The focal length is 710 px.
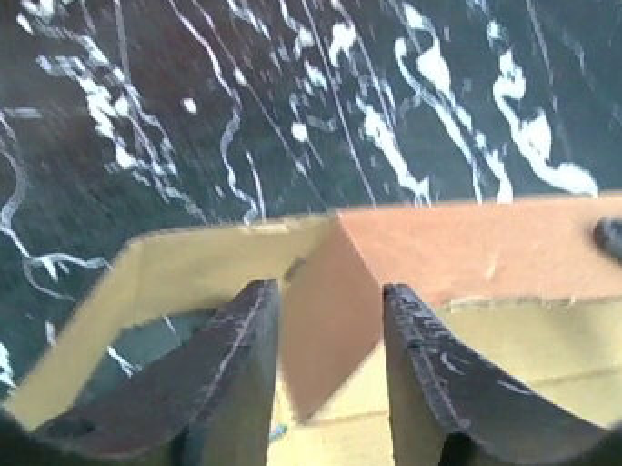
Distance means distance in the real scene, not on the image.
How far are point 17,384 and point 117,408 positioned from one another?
0.640 feet

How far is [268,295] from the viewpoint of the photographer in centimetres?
13.5

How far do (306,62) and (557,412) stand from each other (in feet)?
0.87

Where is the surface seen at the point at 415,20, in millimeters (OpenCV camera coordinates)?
(52, -106, 349)

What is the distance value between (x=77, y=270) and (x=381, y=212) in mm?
132

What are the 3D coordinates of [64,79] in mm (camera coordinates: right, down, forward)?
(-101, -64, 293)

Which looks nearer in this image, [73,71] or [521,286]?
[521,286]

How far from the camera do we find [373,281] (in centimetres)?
17.7

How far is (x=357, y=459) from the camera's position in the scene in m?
0.28

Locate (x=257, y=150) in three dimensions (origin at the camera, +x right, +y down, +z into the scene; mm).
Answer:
(-23, -36, 307)

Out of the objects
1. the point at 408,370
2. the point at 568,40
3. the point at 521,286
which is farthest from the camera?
the point at 568,40

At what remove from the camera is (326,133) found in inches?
12.53

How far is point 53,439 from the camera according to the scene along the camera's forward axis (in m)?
0.07

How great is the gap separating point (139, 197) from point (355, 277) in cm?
13.4

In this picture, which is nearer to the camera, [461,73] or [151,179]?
[151,179]

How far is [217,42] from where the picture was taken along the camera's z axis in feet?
1.04

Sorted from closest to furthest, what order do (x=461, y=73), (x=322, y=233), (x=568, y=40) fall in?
(x=322, y=233), (x=461, y=73), (x=568, y=40)

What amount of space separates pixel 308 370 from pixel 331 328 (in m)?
0.02

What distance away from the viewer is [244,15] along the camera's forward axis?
1.065 ft

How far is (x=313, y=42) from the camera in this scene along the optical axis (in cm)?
33.0

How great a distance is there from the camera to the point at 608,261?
196 millimetres

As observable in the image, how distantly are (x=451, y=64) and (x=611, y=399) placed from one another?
175 millimetres
